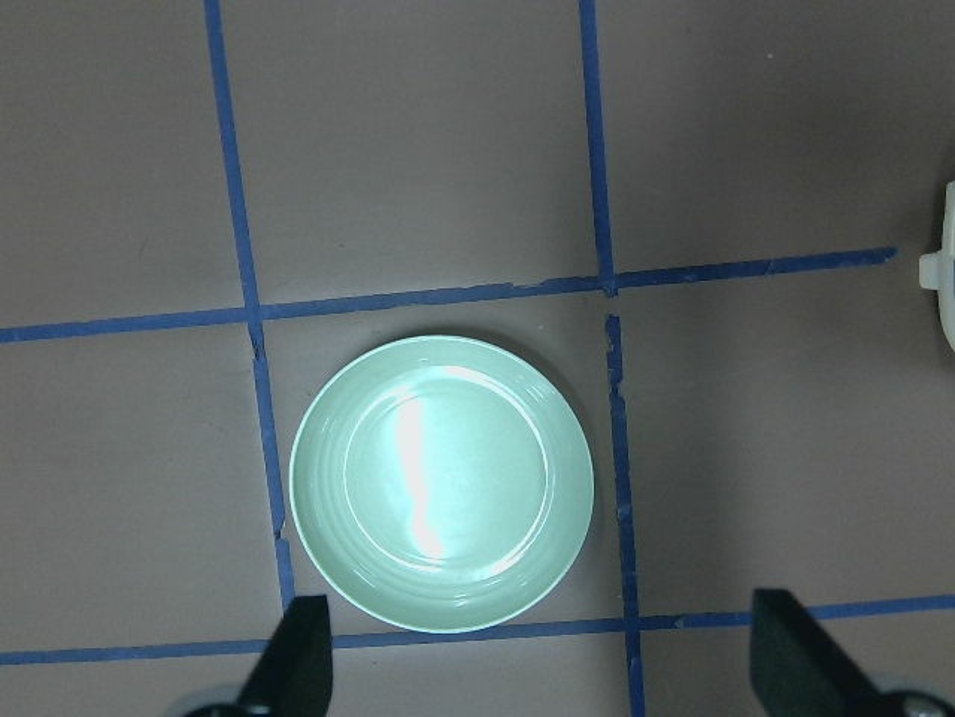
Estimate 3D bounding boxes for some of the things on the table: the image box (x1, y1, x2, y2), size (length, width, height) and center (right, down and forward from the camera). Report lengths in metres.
- light green plate: [289, 336, 594, 632], [0.201, 0.199, 0.015], [-0.025, 0.087, 0.477] m

